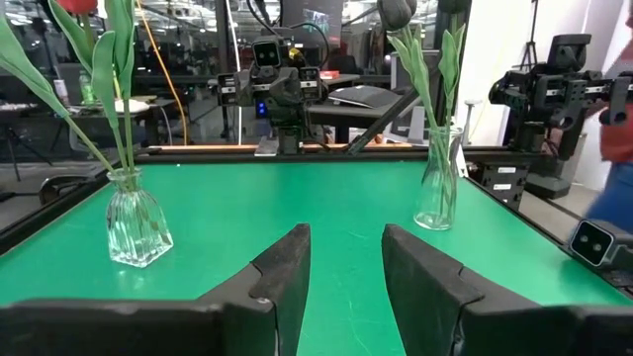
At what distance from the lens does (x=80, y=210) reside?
0.550 metres

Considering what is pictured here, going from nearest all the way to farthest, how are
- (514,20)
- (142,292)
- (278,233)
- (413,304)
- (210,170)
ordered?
1. (413,304)
2. (142,292)
3. (278,233)
4. (210,170)
5. (514,20)

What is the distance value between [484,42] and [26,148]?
442.2cm

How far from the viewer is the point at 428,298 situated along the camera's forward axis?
68mm

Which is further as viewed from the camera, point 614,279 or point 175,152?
point 175,152

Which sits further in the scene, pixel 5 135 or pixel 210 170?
pixel 5 135

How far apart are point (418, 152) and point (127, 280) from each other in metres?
0.724

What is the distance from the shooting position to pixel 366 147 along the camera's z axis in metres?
0.884

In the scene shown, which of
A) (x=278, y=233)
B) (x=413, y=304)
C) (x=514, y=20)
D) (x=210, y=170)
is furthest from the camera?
(x=514, y=20)

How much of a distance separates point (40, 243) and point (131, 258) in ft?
0.546

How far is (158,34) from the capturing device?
3164 mm

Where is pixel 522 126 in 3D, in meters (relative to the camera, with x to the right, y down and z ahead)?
(0.558, -0.151, 0.871)

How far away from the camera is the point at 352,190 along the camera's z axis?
64.7cm

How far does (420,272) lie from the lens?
0.236ft

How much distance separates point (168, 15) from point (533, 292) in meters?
3.732

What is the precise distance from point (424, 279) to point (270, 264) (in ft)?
0.114

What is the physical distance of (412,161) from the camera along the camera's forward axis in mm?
831

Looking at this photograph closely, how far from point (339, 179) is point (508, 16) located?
300.3 centimetres

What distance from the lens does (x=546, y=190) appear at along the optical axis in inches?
115.57

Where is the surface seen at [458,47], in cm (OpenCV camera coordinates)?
(15.6, -14.9, 35.6)

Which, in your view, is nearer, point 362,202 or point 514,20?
point 362,202

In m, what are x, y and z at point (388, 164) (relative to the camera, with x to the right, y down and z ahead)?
(0.173, -0.042, 0.810)

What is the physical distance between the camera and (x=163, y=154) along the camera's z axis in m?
0.867
